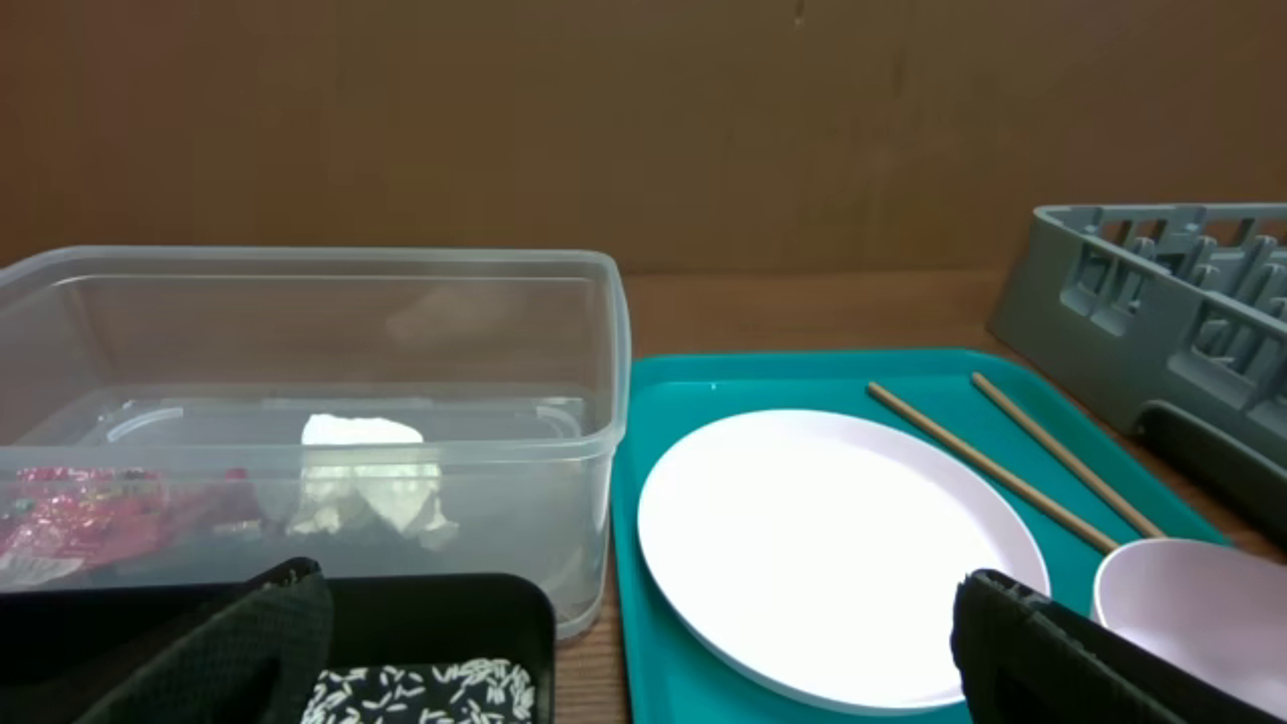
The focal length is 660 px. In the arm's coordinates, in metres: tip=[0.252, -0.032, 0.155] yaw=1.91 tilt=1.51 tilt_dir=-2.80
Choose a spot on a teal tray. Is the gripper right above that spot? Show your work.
Teal tray: pixel (690, 391)
Where the gripper would land: below the picture
Gap right in the picture: about 0.039 m
Gap up in the picture: about 0.308 m
Picture right, in the arm's axes = (cos(yaw), sin(yaw)) = (cos(1.91), sin(1.91)) = (-0.333, 0.943)
Picture up, in the arm's axes = (-sin(yaw), cos(yaw)) = (-0.943, -0.333)
Move = gap right * picture right + gap up * picture up = 0.039 * (-0.333, 0.943) + 0.308 * (-0.943, -0.333) = (-0.303, -0.066) m
Target = tip + move = (0.252, -0.032) + (-0.303, -0.066) = (-0.051, -0.098) m
Distance to move = sqrt((-0.303)^2 + (-0.066)^2) = 0.310 m
Lined up (within 0.02 m)? 0.310 >= 0.02, so no
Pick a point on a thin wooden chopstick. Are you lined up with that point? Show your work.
Thin wooden chopstick: pixel (913, 415)
Where the gripper would land: below the picture
Gap right in the picture: about 0.179 m
Gap up in the picture: about 0.279 m
Picture right, in the arm's axes = (cos(yaw), sin(yaw)) = (cos(1.91), sin(1.91)) = (-0.333, 0.943)
Picture up, in the arm's axes = (-sin(yaw), cos(yaw)) = (-0.943, -0.333)
Move = gap right * picture right + gap up * picture up = 0.179 * (-0.333, 0.943) + 0.279 * (-0.943, -0.333) = (-0.323, 0.076) m
Target = tip + move = (0.252, -0.032) + (-0.323, 0.076) = (-0.071, 0.044) m
Distance to move = sqrt((-0.323)^2 + 0.076^2) = 0.332 m
Lined up (within 0.02 m)? 0.332 >= 0.02, so no
